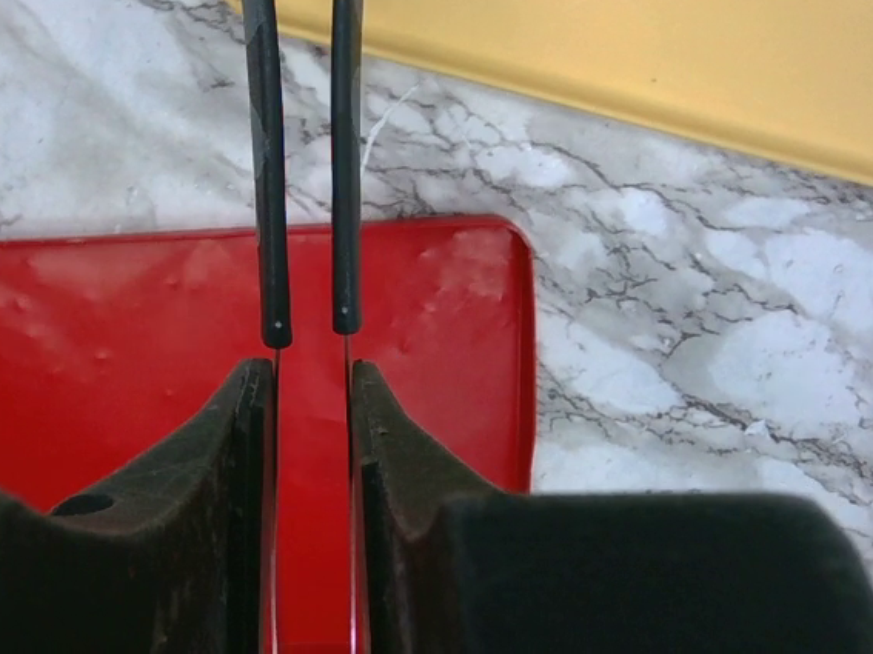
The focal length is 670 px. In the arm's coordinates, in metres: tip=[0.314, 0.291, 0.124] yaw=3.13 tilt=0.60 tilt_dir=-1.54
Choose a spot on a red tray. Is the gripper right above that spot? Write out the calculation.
Red tray: pixel (68, 342)
Going straight down, the gripper lands at: (333, 262)
Error right in the image ≈ -0.106 m
Error up in the image ≈ -0.032 m
Image right, in the arm's axes = (cos(yaw), sin(yaw)) = (cos(3.13), sin(3.13)) = (-1.000, 0.012)
Image up, in the arm's axes = (-sin(yaw), cos(yaw)) = (-0.012, -1.000)
Move = error right * image right + error up * image up = -0.106 * (-1.000, 0.012) + (-0.032) * (-0.012, -1.000) = (0.106, 0.031) m
New position = tip + move = (0.314, 0.291) + (0.106, 0.031) = (0.420, 0.322) m
Length of the move = sqrt(0.106^2 + 0.031^2) = 0.110 m
Lined up (within 0.02 m)? 0.110 >= 0.02, so no
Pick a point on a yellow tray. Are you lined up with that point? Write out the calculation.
Yellow tray: pixel (772, 34)
Going straight down, the gripper lands at: (333, 262)
Error right in the image ≈ 0.148 m
Error up in the image ≈ 0.078 m
Image right, in the arm's axes = (cos(yaw), sin(yaw)) = (cos(3.13), sin(3.13)) = (-1.000, 0.012)
Image up, in the arm's axes = (-sin(yaw), cos(yaw)) = (-0.012, -1.000)
Move = error right * image right + error up * image up = 0.148 * (-1.000, 0.012) + 0.078 * (-0.012, -1.000) = (-0.149, -0.076) m
New position = tip + move = (0.314, 0.291) + (-0.149, -0.076) = (0.165, 0.215) m
Length of the move = sqrt((-0.149)^2 + (-0.076)^2) = 0.167 m
Lined up (within 0.02 m)? 0.167 >= 0.02, so no
